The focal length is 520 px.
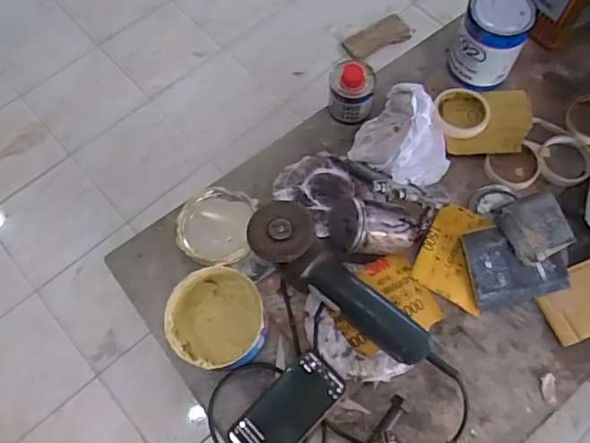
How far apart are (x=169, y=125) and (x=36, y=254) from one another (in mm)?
529

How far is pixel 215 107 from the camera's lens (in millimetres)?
1599

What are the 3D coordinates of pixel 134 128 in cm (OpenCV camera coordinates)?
(-48.8, -28.3, 157.8)

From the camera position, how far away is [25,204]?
1.491 metres

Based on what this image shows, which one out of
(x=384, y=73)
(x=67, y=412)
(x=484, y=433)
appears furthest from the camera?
(x=67, y=412)

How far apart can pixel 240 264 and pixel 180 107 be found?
97.2 centimetres

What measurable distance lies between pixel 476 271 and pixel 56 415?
1.078 metres

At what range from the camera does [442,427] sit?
27.07 inches

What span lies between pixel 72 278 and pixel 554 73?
3.998 feet

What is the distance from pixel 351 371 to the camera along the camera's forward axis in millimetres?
697

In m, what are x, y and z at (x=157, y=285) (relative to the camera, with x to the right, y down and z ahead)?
(-0.203, 0.094, 0.762)

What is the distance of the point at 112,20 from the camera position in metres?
1.757

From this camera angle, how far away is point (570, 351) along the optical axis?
2.355 ft

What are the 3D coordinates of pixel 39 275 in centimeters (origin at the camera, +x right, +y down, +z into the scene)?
(-68.7, 14.5, 138.7)

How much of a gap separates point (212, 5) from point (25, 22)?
623 millimetres

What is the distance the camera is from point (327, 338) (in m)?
0.716

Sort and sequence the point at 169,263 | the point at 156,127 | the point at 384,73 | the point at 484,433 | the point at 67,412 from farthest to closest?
the point at 156,127 > the point at 67,412 > the point at 384,73 > the point at 169,263 > the point at 484,433

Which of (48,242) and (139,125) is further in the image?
(139,125)

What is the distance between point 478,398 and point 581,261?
0.846ft

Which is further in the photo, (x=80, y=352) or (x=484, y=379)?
(x=80, y=352)

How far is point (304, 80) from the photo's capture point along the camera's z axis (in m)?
1.580

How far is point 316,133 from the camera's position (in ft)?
2.780

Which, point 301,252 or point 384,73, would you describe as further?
point 384,73
